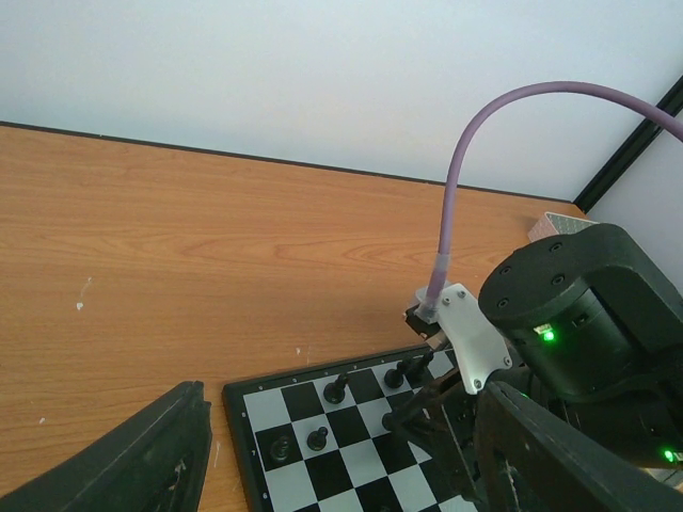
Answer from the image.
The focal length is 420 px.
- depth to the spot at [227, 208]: 539 millimeters
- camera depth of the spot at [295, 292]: 471 millimeters
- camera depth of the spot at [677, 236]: 768 millimeters
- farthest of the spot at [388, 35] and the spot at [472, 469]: the spot at [388, 35]
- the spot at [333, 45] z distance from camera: 582 millimeters
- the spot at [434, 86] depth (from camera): 665 millimeters
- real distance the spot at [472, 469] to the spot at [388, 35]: 559 millimeters
